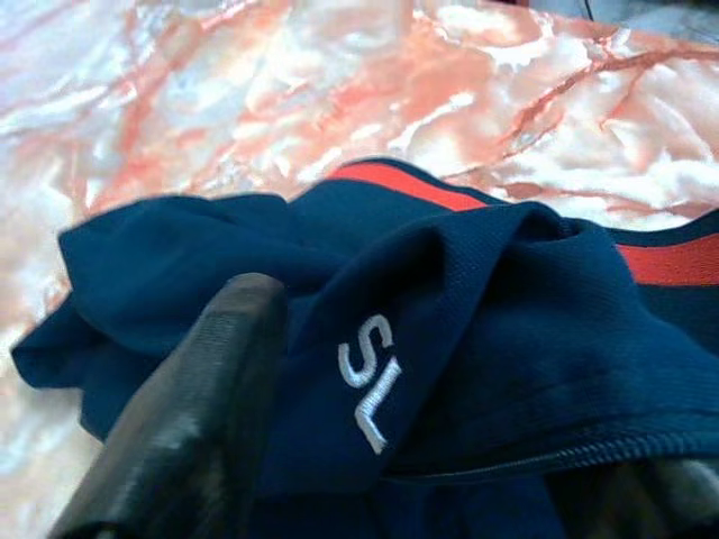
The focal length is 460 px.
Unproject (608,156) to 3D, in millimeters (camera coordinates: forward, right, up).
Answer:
(261, 141, 65)

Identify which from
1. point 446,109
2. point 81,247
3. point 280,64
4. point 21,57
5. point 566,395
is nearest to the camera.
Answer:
point 566,395

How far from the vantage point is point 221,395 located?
62 mm

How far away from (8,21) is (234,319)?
70.3 cm

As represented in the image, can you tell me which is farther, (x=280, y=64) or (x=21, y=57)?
(x=21, y=57)

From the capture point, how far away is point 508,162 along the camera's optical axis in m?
0.27

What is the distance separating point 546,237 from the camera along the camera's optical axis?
3.58 inches

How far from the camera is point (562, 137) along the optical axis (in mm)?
276

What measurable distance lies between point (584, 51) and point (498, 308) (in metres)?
0.32

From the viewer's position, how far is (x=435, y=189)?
0.651 feet

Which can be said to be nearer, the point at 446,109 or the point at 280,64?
the point at 446,109

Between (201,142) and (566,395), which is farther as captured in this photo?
(201,142)

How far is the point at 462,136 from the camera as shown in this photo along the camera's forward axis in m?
0.29

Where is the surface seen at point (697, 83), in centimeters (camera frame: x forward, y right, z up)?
(28.4, 20.8, 11.6)

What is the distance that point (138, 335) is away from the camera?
0.16 m

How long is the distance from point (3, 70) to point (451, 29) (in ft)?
1.50

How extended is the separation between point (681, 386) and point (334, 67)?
35.8cm

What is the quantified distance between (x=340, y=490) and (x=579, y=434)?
0.06m

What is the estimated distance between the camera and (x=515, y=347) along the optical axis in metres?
0.08

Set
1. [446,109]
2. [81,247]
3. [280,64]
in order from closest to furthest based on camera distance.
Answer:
[81,247] < [446,109] < [280,64]

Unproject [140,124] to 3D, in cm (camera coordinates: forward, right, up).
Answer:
(36.7, -18.1, 11.7)

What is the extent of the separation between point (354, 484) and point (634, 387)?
0.06 metres

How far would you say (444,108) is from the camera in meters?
0.31
